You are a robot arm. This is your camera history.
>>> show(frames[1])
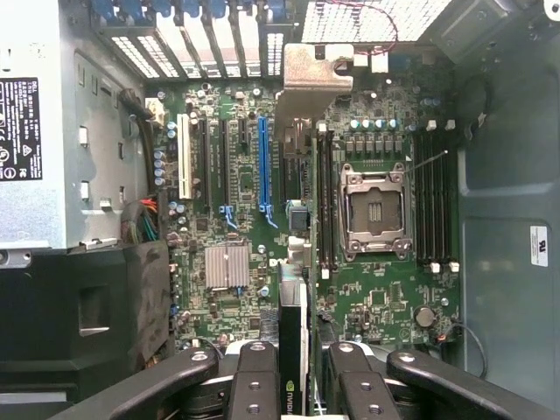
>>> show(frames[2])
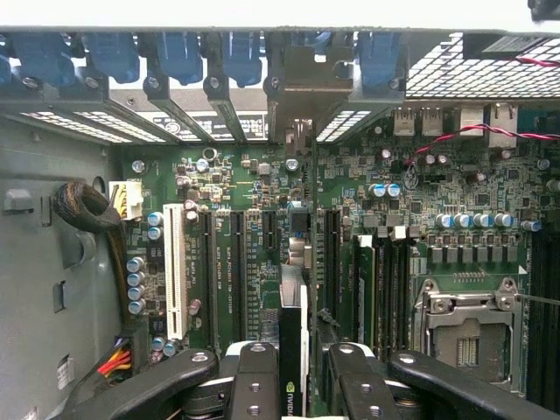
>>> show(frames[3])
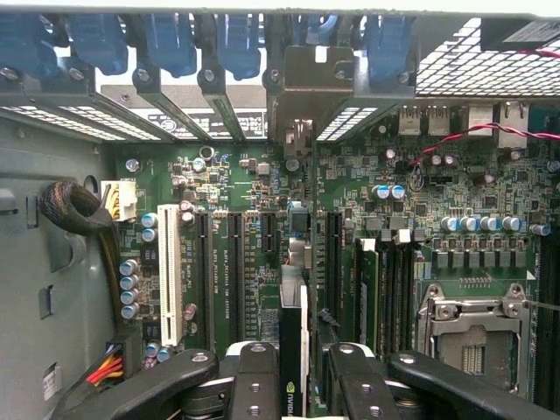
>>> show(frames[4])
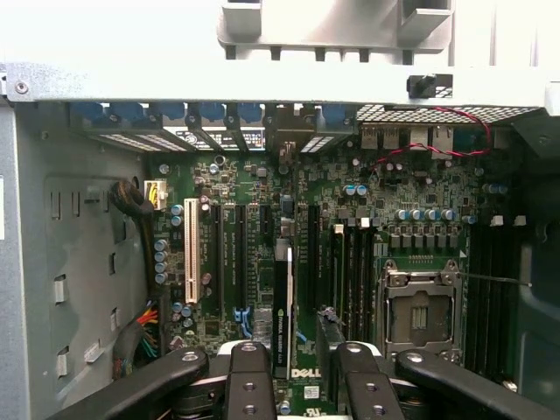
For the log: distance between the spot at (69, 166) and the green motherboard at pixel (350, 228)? approx. 199 millimeters
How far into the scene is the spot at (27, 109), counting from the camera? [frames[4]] approx. 147 millimeters
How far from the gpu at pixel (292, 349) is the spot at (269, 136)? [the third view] approx. 129 millimeters
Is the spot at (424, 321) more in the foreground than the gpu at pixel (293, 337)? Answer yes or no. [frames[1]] no
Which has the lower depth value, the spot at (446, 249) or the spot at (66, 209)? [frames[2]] the spot at (66, 209)
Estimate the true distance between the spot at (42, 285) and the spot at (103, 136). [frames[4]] approx. 88 millimeters
